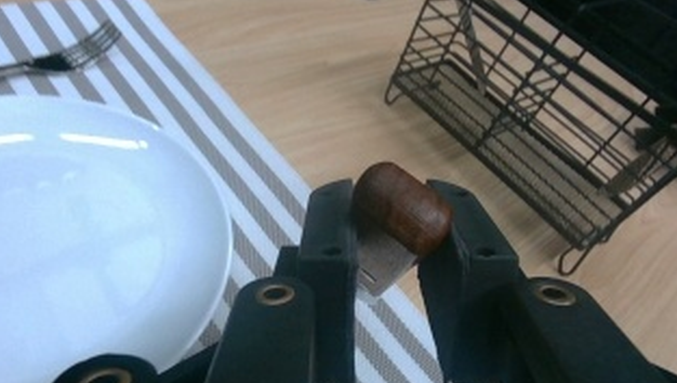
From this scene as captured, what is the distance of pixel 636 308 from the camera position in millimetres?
338

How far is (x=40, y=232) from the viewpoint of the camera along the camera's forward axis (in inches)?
9.72

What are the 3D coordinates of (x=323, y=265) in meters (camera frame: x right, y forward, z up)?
(-0.002, 0.077, -0.012)

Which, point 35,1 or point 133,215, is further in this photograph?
point 35,1

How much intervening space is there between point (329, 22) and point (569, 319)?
1.490 ft

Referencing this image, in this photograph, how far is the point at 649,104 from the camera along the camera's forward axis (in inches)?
22.81

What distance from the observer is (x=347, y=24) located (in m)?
0.485

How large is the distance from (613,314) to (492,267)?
0.313 meters

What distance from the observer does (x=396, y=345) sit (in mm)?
264

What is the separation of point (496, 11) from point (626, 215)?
158 millimetres

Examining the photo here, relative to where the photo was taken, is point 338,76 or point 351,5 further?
point 351,5

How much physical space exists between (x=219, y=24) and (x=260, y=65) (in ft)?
0.203

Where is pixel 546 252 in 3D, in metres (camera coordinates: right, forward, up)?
(0.157, 0.350, -0.046)

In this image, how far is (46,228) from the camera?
9.81 inches

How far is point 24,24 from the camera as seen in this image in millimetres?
348

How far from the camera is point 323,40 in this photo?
1.480ft

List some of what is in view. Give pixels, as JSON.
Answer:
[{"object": "wire rack", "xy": [543, 109]}]
